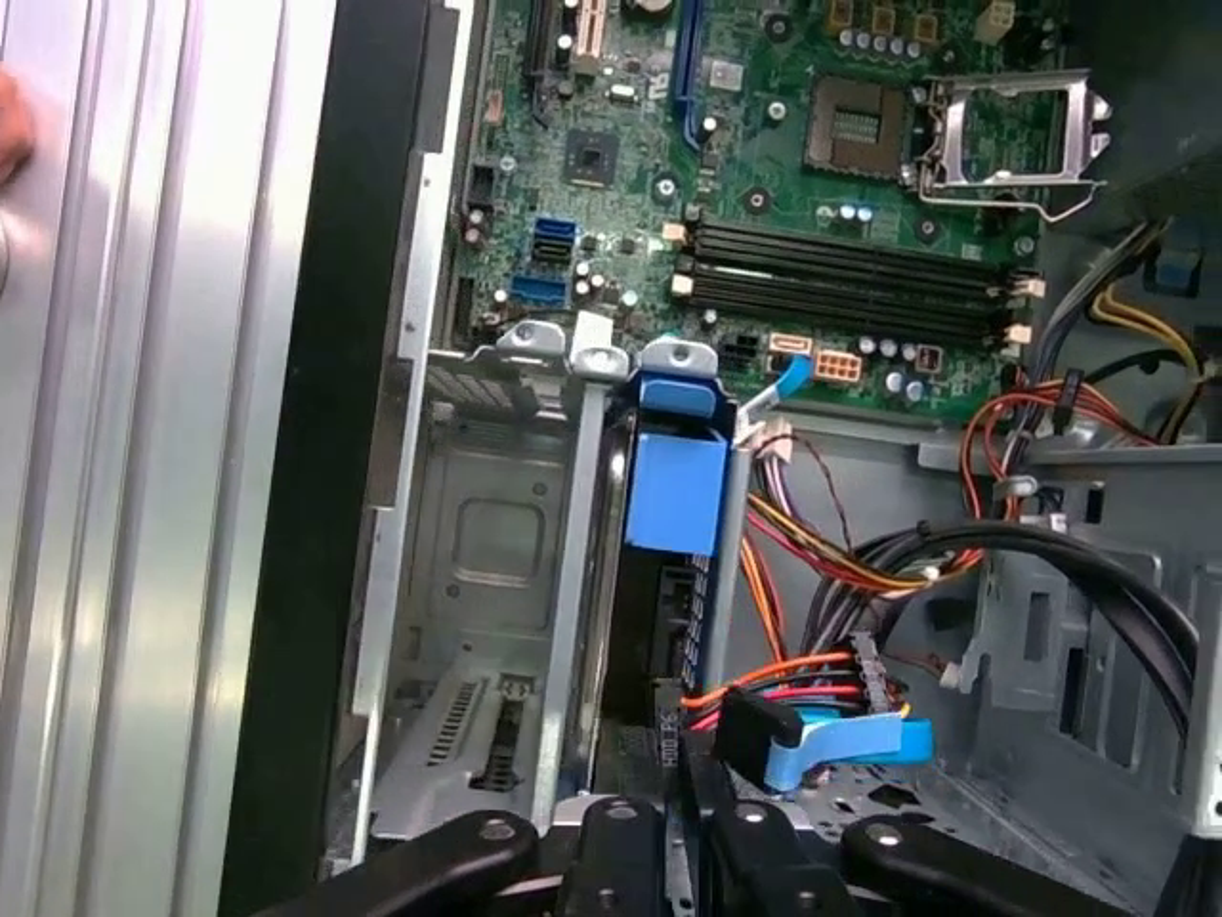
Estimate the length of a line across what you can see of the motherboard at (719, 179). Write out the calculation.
True size: about 24.4 cm
Endpoints: (472, 150), (1039, 218)
Apparent size = sqrt((1039 - 472)^2 + (218 - 150)^2) = 571 px
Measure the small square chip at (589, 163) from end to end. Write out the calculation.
True size: about 2.2 cm
Endpoints: (588, 186), (592, 133)
Apparent size = sqrt((592 - 588)^2 + (186 - 133)^2) = 53 px
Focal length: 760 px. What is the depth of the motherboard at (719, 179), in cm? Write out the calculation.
Distance from the camera = focal length * true size / apparent size = 760 * 24.4 / 571 = 32.5 cm
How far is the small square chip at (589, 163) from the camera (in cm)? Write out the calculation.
Distance from the camera = focal length * true size / apparent size = 760 * 2.2 / 53 = 31.5 cm
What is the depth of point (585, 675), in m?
0.179
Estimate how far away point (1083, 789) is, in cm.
26.2
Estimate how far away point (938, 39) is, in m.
0.324
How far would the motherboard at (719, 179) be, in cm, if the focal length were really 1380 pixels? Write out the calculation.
Distance from the camera = focal length * true size / apparent size = 1380 * 24.4 / 571 = 59.0 cm
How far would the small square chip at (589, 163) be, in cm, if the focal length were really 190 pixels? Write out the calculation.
Distance from the camera = focal length * true size / apparent size = 190 * 2.2 / 53 = 7.9 cm
